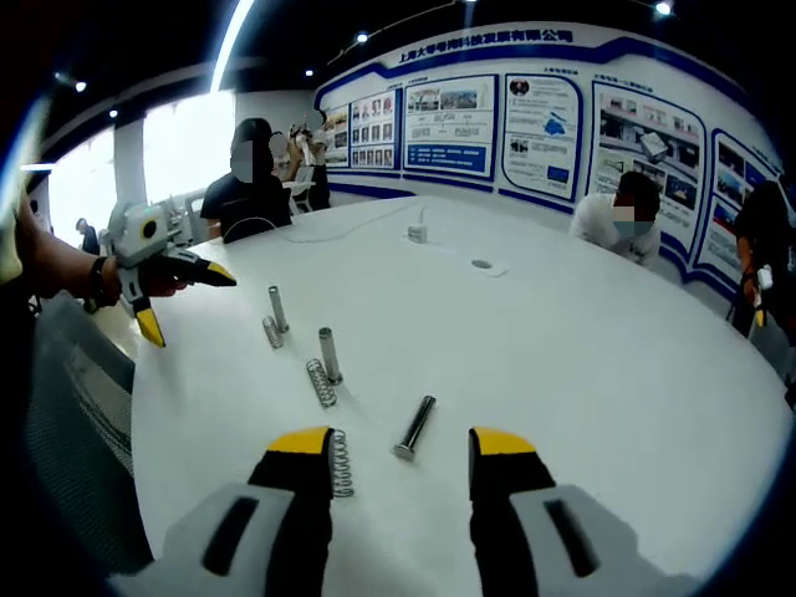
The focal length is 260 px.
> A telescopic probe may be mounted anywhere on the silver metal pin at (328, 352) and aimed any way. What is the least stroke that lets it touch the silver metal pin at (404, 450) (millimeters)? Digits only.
78
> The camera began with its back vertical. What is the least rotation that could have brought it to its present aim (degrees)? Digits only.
31
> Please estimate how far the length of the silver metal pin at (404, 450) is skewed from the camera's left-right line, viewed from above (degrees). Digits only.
63
